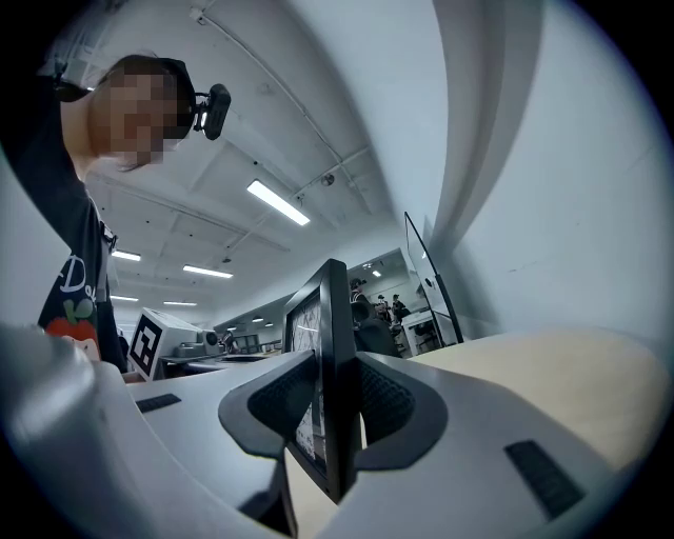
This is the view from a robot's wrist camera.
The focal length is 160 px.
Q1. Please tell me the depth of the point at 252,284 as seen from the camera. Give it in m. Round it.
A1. 4.79 metres

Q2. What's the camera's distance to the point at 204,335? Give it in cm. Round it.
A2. 17 centimetres

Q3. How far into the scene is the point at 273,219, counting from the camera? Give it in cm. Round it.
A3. 325 centimetres

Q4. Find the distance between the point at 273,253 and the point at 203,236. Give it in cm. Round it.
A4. 197 centimetres

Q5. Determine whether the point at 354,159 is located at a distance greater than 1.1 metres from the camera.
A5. Yes

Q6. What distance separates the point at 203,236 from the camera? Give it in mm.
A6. 2889 millimetres

